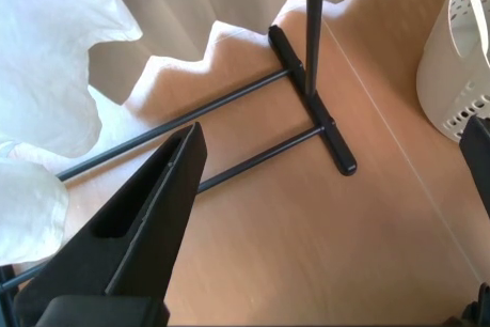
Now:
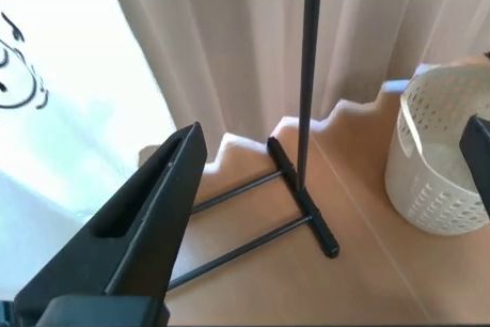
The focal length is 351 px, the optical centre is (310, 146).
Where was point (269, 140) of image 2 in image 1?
[271, 30]
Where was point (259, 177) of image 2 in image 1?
[261, 79]
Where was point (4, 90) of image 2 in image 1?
out of view
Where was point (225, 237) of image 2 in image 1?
[222, 152]
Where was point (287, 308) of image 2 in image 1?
[295, 232]
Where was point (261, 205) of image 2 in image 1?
[262, 113]
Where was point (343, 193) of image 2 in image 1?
[363, 98]
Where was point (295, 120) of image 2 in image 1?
[303, 4]
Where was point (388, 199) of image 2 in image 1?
[418, 105]
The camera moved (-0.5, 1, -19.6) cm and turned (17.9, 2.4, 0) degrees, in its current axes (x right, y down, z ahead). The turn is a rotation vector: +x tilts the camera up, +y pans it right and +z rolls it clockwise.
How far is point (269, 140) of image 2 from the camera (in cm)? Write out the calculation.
Same point in image 1: (271, 30)
Lens distortion: small
Without the rotation = (271, 30) rotated by (-17.9, -2.4, 0) degrees = (258, 143)
Disparity in x = 258 − 269 = -11 px
Pixels from centre = 258 − 310 = -52 px
Depth = (focal length × move right − pixels from centre × move ahead) / disparity = (351 × (-0.5) − (-52) × (-19.6)) / (-11) = (-175.5 − 1019.2) / (-11) = -1194.7 / (-11) = 108.6 cm
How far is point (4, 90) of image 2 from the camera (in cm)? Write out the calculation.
Same point in image 1: out of view, so can't triangulate
Estimated depth ≈ 34.1 cm
